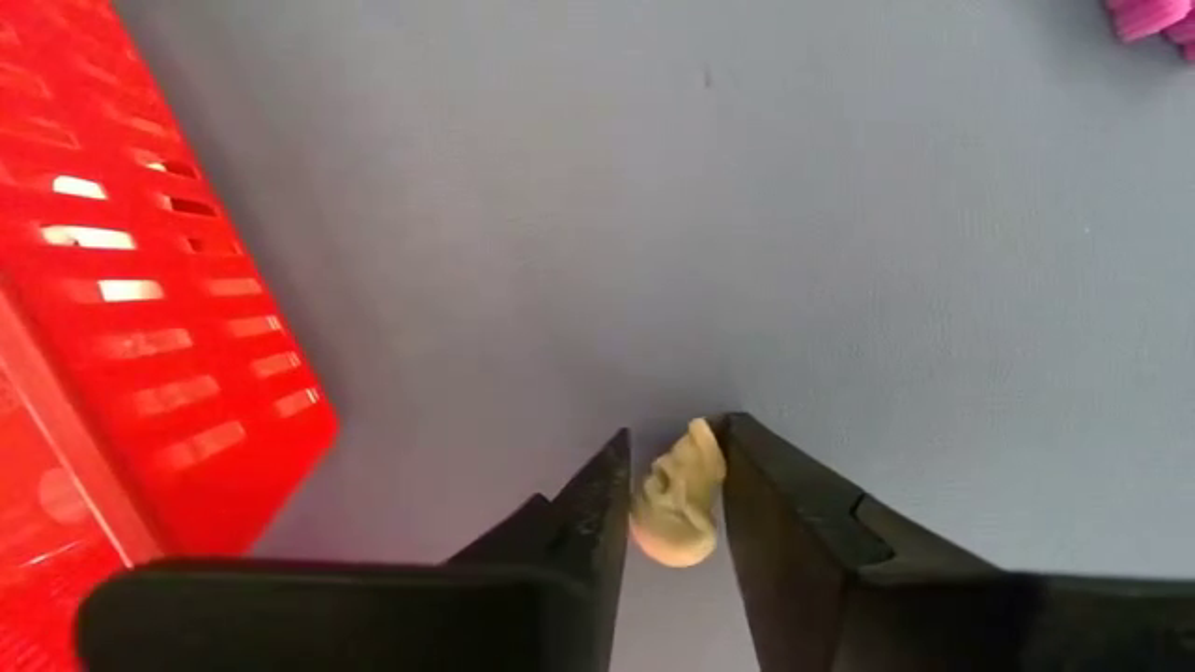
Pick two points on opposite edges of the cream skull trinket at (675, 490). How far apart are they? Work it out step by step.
Actual span: about 1.2 cm
Endpoints: (641, 486), (719, 497)
Apparent span = sqrt((719 - 641)^2 + (497 - 486)^2) = 79 px
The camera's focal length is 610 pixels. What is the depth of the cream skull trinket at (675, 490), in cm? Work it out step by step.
Distance from the camera = focal length * actual span / apparent span = 610 * 1.2 / 79 = 9.3 cm
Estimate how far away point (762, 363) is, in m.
0.103
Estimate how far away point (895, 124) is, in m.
0.093
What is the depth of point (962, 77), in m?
0.091
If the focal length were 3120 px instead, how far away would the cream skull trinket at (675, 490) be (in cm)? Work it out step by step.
Distance from the camera = focal length * actual span / apparent span = 3120 * 1.2 / 79 = 47.4 cm
